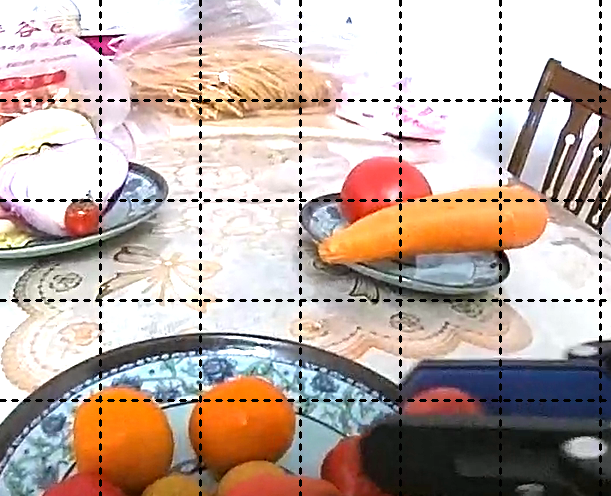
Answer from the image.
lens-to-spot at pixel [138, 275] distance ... 301 mm
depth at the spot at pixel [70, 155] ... 324 mm
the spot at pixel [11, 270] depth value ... 292 mm
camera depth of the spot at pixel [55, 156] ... 319 mm
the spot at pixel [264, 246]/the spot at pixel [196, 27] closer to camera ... the spot at pixel [264, 246]
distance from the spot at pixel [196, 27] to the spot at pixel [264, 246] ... 461 mm
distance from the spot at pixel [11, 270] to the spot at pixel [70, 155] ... 82 mm
